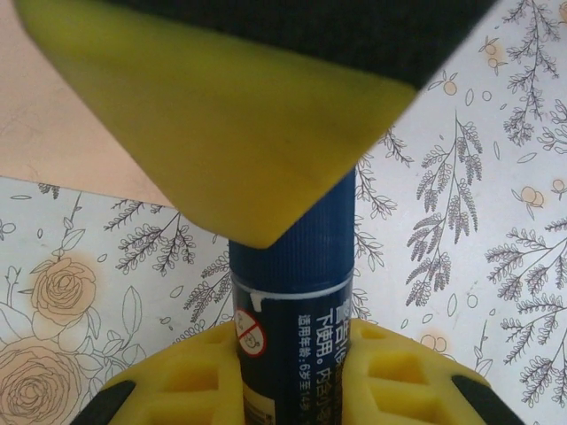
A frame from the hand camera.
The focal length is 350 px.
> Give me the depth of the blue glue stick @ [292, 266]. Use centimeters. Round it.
around 6cm
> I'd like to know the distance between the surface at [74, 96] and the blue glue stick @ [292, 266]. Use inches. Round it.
around 6in
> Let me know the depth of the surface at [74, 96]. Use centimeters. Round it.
around 17cm
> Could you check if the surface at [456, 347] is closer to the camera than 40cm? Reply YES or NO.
YES
